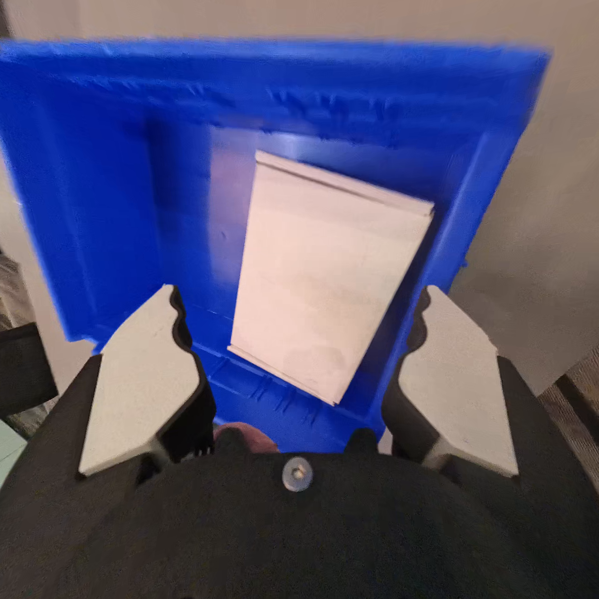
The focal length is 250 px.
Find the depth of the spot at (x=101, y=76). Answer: 5.6 in.
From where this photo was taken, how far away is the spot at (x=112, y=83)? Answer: 5.9 in.
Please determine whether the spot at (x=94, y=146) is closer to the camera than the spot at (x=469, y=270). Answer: No.
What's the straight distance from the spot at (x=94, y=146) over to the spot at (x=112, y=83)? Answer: 3.0 in.
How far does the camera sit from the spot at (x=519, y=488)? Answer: 2.0 in.
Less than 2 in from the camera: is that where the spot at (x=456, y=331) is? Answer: No.
